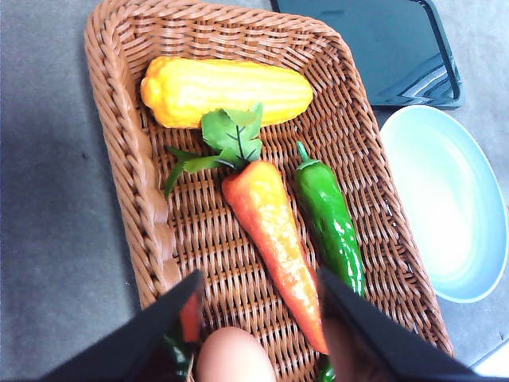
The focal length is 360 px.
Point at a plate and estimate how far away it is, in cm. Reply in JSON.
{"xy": [449, 192], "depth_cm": 40.6}
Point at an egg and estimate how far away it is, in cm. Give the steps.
Location: (232, 356)
Endpoints: (199, 354), (266, 354)
Apparent span = 266 − 199 = 67 px
True span ≈ 4.1 cm
Depth = focal length × true span ÷ apparent span = 360 × 4.1 ÷ 67 = 22.0 cm
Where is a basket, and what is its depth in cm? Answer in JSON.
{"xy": [188, 232], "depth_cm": 24.3}
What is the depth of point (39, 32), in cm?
24.1
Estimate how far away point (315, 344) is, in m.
0.26
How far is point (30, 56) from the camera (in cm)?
23.4
